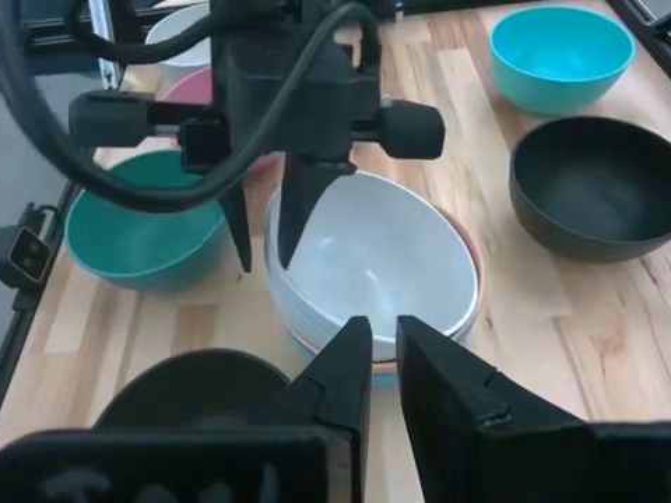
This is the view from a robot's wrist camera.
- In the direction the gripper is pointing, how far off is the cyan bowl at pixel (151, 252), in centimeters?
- 32.4 cm ahead.
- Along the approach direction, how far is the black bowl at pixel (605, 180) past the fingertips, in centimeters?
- The black bowl at pixel (605, 180): 33.5 cm.
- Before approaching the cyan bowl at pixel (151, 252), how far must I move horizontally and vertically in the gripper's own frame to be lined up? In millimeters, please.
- In the tool frame, pointing the fingers straight at the cyan bowl at pixel (151, 252) calls for a shift of 196 mm to the left and 100 mm down.
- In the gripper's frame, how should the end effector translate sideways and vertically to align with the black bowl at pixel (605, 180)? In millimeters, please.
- Go 246 mm to the right and 31 mm down.
